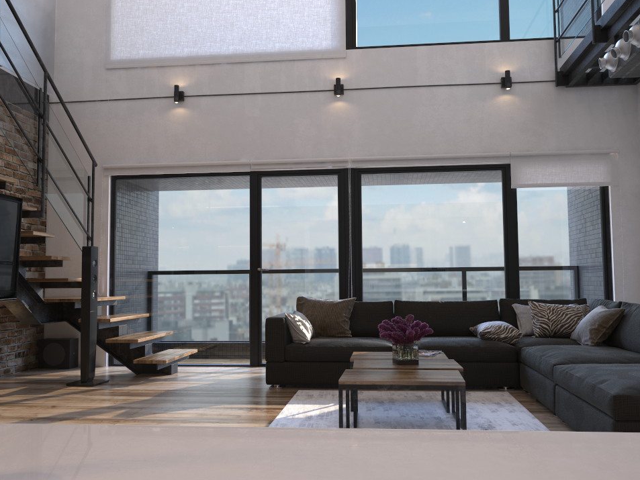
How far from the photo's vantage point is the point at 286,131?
6.27m

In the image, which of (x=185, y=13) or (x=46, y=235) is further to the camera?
(x=185, y=13)

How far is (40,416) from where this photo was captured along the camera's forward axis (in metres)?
3.95

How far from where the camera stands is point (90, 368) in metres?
5.20

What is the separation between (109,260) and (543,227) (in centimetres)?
455

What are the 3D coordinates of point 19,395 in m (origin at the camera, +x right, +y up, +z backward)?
(-2.38, -1.23, -4.74)

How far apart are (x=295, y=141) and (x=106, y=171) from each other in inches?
81.8

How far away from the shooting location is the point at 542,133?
5.96 metres

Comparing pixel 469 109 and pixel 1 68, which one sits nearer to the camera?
pixel 1 68

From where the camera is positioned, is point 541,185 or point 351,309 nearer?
point 351,309

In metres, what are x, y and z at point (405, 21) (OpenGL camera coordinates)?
(0.91, 2.30, -6.27)

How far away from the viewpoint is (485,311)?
213 inches

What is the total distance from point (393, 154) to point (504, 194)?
1191mm

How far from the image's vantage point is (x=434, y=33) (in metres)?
6.23

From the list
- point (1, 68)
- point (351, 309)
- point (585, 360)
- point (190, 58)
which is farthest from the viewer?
point (190, 58)

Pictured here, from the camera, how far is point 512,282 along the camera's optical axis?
5.95 m

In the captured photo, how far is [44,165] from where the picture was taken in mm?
4695

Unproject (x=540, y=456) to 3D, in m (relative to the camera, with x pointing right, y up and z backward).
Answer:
(0.20, -0.20, -0.54)

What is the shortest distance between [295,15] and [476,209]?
280cm

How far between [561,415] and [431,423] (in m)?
0.77

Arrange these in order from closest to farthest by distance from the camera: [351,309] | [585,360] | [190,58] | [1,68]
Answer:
[585,360] < [1,68] < [351,309] < [190,58]

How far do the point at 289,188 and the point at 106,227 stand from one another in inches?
79.4

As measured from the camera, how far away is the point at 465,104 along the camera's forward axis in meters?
6.07
